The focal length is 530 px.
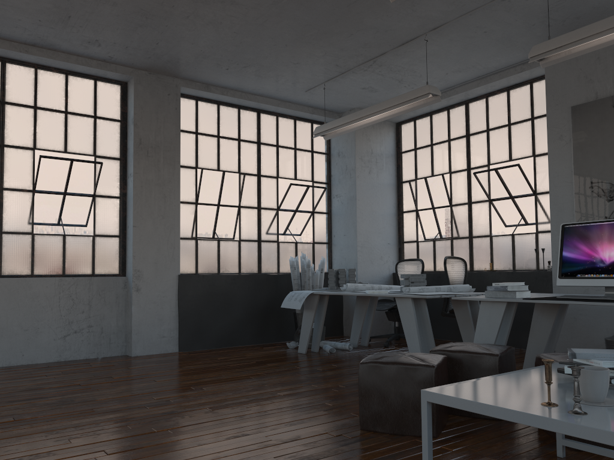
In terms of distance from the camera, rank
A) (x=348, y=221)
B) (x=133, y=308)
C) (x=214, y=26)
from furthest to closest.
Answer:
(x=348, y=221), (x=133, y=308), (x=214, y=26)

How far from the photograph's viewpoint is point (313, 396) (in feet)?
12.7

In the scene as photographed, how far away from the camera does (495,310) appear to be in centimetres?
401

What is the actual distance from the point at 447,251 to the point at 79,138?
4823 millimetres

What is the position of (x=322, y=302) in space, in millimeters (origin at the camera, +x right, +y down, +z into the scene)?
(172, 645, 5967)

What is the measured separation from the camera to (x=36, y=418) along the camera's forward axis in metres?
3.34

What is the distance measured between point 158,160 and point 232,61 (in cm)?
142

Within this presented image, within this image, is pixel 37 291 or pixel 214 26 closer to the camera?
pixel 214 26

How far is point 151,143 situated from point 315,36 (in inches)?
88.6

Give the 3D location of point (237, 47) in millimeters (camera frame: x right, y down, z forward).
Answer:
(-722, -2059, 5543)

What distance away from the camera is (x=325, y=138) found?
21.8 feet

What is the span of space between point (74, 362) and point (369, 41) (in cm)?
450

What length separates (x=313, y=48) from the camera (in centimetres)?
557

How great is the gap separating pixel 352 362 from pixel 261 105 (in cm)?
371

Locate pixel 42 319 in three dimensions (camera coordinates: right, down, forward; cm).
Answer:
(-276, 78, 555)

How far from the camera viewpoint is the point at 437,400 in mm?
1958

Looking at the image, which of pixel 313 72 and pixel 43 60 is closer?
pixel 43 60

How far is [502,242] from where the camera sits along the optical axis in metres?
6.57

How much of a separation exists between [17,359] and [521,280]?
5.54 metres

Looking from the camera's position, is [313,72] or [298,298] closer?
[298,298]

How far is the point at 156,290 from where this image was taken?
6.09 m

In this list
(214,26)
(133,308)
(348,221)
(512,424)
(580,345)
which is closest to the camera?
(512,424)

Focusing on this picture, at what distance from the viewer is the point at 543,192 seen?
6146 millimetres
